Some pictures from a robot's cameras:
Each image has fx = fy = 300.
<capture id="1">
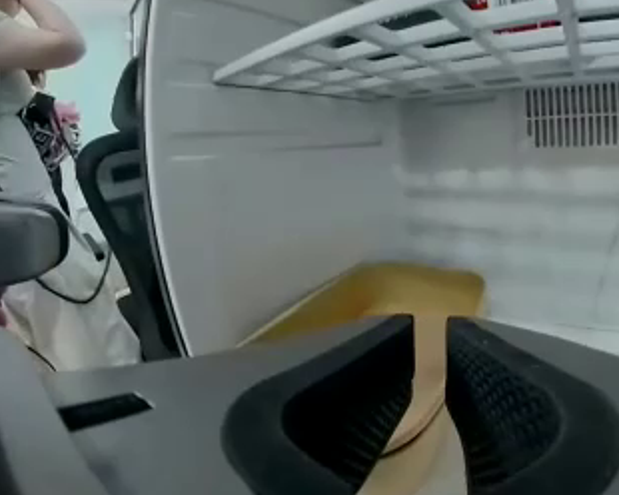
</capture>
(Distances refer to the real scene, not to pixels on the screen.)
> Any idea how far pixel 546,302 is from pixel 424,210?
14 centimetres.
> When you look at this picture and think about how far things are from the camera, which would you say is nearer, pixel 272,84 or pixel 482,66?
Pixel 482,66.
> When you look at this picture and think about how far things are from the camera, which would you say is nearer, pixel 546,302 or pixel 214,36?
Pixel 214,36.
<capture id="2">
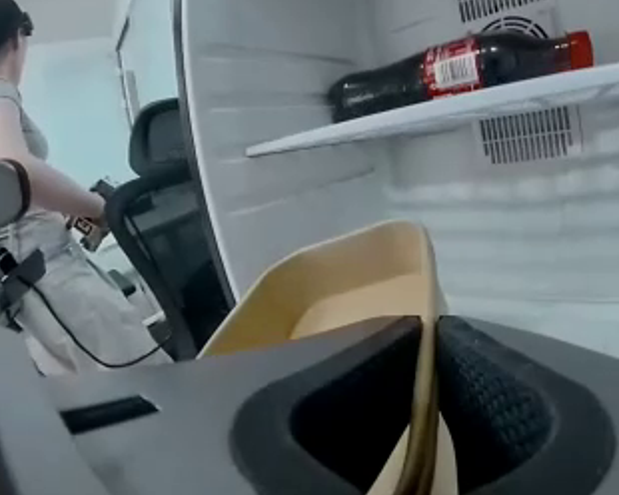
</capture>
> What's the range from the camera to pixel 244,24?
23 centimetres.
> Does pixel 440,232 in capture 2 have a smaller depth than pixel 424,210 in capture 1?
No.
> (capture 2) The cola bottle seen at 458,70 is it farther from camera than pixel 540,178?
No.
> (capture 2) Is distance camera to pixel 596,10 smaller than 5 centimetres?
No.
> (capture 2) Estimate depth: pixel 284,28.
25 centimetres.
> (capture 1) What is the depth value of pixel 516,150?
19 centimetres.
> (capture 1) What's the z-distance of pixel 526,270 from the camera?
21 centimetres.
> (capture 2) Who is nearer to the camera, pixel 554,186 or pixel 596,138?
Pixel 596,138.
